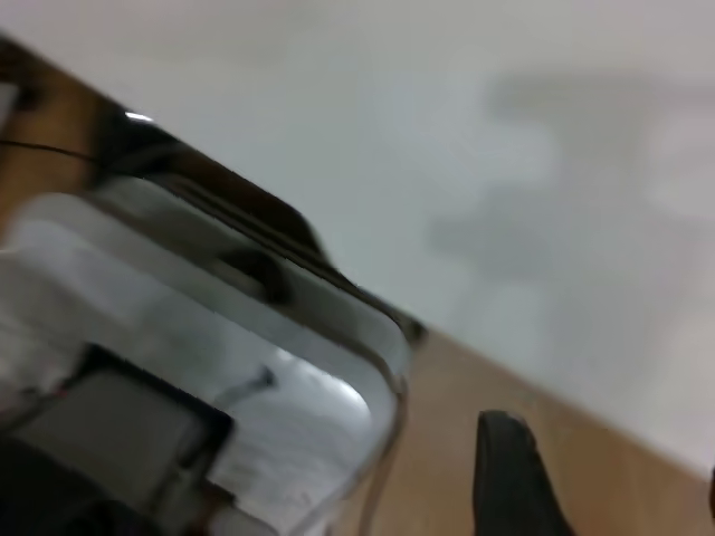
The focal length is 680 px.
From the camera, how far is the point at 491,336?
438 mm

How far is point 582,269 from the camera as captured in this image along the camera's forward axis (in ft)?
1.372

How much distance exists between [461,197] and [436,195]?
1.6 cm

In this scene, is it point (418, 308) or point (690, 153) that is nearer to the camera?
point (690, 153)

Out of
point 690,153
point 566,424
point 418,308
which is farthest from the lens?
point 566,424

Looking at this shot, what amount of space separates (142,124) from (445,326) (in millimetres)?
237

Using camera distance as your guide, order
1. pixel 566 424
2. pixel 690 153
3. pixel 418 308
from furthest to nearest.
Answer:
pixel 566 424 > pixel 418 308 > pixel 690 153

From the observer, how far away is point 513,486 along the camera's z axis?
0.320 feet

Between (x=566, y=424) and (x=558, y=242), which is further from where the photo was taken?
(x=566, y=424)

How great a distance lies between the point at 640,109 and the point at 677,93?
21mm

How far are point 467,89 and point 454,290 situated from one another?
0.124 meters

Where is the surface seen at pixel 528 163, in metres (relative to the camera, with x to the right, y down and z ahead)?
(0.106, -0.066, 0.407)

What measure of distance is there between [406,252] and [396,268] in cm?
1.2

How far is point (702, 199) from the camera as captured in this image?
0.397 m

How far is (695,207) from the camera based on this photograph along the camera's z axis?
399 mm

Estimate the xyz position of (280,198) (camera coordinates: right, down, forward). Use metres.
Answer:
(-0.045, -0.049, 0.436)

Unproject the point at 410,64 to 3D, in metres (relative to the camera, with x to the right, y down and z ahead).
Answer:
(0.035, -0.125, 0.405)

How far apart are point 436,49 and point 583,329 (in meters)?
0.194

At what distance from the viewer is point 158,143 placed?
0.449 m

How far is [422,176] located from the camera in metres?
0.419

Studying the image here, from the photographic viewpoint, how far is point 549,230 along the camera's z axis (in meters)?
0.415

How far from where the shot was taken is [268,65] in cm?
42.0
